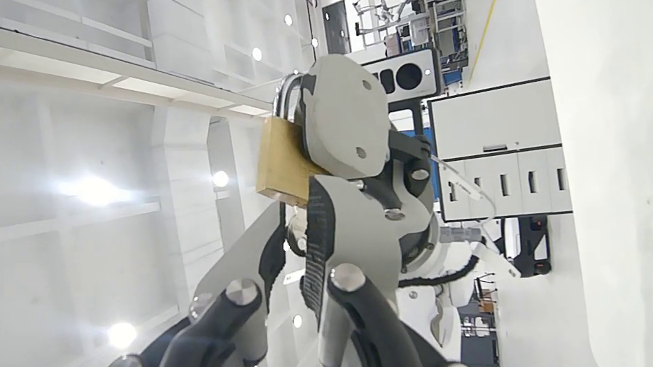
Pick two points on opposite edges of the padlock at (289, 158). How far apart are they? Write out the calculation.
Real size ≈ 3.1 cm
Edges: (275, 198), (300, 131)
Apparent size = √((300 - 275)² + (198 - 131)²) = 72 px
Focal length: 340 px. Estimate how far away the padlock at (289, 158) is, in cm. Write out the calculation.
Distance from the camera = focal length × real size / apparent size = 340 × 3.1 / 72 = 14.6 cm
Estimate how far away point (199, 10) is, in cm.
450.6
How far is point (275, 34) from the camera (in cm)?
610.1
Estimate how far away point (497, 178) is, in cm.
167.6
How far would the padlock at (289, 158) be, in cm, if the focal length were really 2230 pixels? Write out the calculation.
Distance from the camera = focal length × real size / apparent size = 2230 × 3.1 / 72 = 96.0 cm
